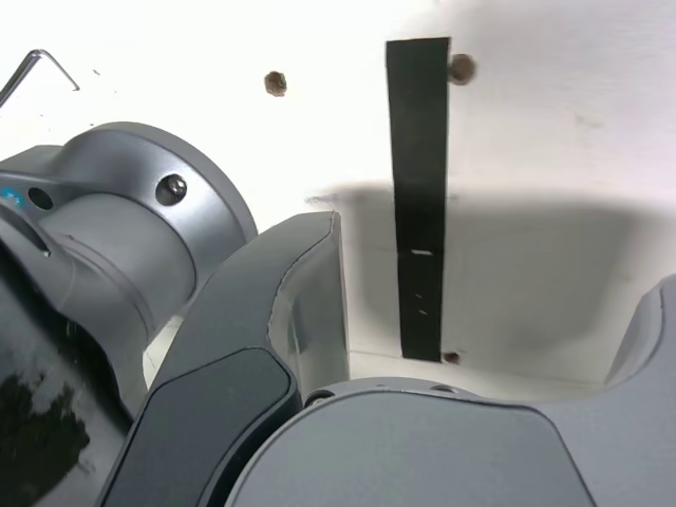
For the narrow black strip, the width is 1.9 cm.
